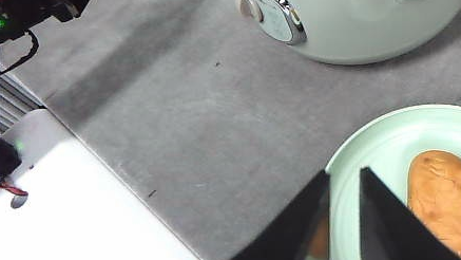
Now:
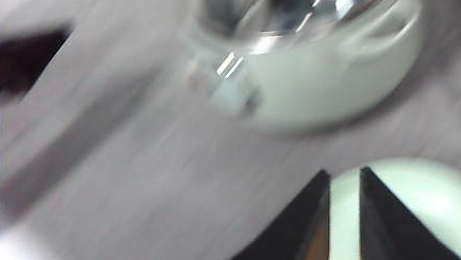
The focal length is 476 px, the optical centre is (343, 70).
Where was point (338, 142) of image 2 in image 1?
[382, 78]
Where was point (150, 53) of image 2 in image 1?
out of view
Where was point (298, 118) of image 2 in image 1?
[344, 53]
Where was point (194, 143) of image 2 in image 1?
[241, 70]
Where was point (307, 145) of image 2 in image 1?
[351, 79]
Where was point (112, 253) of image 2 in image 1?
[165, 166]
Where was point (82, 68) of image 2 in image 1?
out of view
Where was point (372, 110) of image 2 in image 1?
[418, 49]
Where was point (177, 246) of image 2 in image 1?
[226, 165]
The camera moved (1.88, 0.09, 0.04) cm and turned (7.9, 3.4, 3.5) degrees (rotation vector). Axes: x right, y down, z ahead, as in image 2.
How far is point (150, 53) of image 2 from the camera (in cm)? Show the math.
In image 1: out of view, so can't triangulate
Estimated depth ≈ 64.4 cm
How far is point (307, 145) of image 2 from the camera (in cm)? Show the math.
In image 1: (351, 79)
Lens distortion: small
With the camera's turn undone = (351, 79) rotated by (-7.9, -3.4, -3.5) degrees = (325, 146)
Parallax in x = 325 − 307 = 18 px
Pixels from centre = 325 − 343 = -18 px
Depth = (focal length × move right − pixels from centre × move ahead) ÷ parallax = (476 × 1.88 − (-18) × 0.04) ÷ 18 = (894.88 − (-0.72)) ÷ 18 = 895.6 ÷ 18 = 49.8 cm
